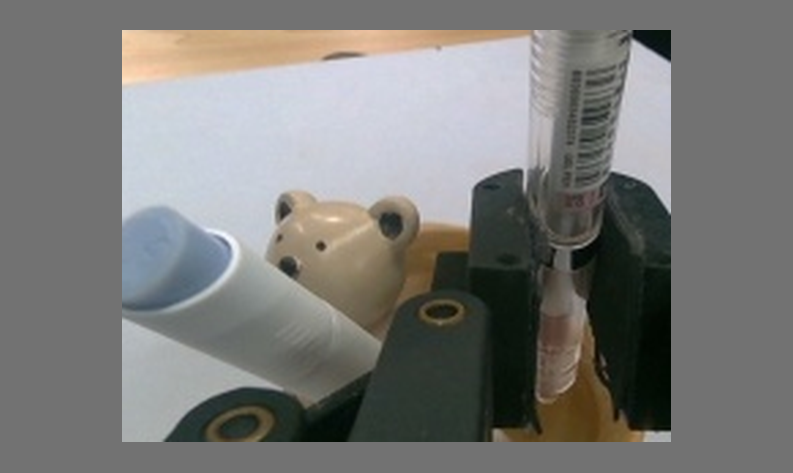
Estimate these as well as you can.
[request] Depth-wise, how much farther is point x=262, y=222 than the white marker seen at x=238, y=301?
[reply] 19.1 centimetres
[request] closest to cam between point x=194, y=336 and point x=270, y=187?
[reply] point x=194, y=336
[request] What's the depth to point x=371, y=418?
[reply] 5.7 centimetres
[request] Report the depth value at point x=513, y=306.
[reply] 7.8 centimetres
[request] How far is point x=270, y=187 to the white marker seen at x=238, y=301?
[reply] 21.3 centimetres
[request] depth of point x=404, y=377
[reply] 6.2 centimetres
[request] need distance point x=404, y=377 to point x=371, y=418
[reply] 0.6 centimetres
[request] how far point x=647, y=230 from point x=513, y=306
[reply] 2.3 centimetres
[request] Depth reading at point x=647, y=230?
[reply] 8.2 centimetres
